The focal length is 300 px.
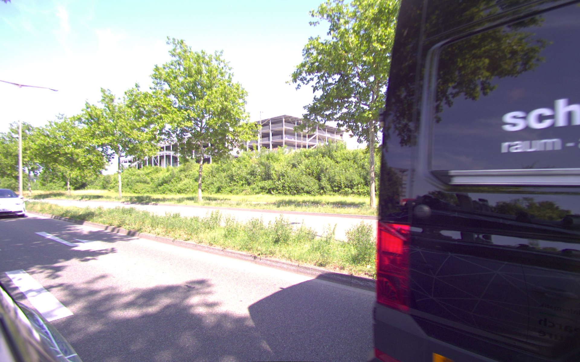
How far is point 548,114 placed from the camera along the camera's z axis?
3.48 feet

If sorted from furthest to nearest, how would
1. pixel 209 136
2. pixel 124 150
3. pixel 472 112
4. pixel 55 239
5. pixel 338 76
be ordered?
pixel 124 150, pixel 209 136, pixel 55 239, pixel 338 76, pixel 472 112

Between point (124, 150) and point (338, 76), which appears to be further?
point (124, 150)

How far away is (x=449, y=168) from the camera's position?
1211 millimetres

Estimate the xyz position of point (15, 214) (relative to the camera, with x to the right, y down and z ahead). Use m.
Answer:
(-14.65, 1.85, 16.37)

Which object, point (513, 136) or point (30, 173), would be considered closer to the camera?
point (513, 136)

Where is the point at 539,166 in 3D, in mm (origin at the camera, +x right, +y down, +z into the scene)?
(888, -45, 1054)

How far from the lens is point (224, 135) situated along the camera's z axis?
23.8 m

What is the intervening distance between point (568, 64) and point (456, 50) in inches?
16.7

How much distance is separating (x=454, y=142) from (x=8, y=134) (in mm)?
69149

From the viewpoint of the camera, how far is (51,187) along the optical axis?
3142 inches

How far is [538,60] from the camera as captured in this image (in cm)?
118

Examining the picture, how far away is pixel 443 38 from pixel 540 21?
32cm

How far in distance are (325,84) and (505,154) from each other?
101cm

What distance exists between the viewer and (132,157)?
129 feet

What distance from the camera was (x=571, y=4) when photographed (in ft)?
3.66

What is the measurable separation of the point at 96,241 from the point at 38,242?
1.59 m

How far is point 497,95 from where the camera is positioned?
1.14 m

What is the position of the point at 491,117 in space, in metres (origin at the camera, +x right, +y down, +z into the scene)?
(0.77, -0.23, 1.12)

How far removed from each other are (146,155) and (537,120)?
38.1m

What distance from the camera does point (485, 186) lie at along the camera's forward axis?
1232 millimetres

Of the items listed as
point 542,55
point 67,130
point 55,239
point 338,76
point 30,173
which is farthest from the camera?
point 30,173

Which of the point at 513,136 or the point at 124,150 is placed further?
the point at 124,150
